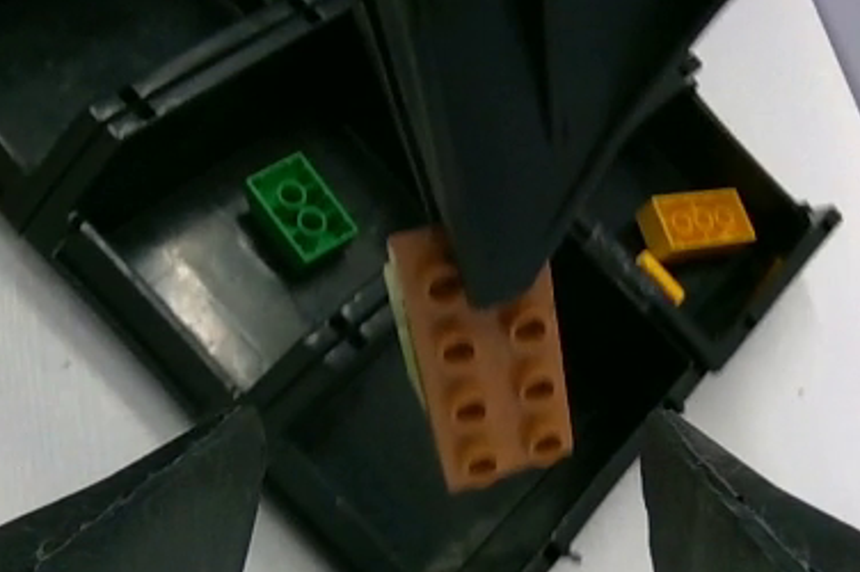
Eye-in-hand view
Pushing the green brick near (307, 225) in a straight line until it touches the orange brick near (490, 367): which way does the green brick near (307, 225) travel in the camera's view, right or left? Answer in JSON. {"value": "right"}
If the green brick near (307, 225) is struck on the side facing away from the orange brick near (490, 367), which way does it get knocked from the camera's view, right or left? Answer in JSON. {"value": "right"}
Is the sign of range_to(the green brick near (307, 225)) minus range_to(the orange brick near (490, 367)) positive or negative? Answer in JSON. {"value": "positive"}
